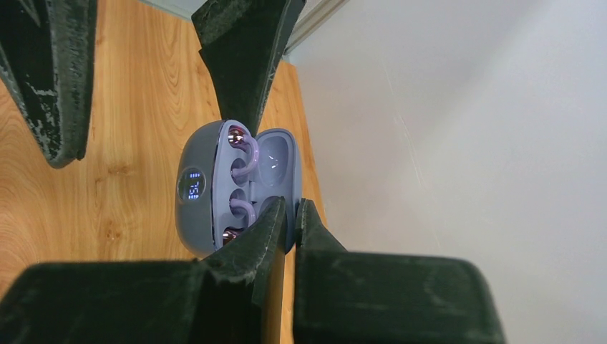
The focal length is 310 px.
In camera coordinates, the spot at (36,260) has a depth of 13.5 in.
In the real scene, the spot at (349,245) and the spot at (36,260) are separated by 20.2 in, point to point.
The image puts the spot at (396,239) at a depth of 22.9 in.
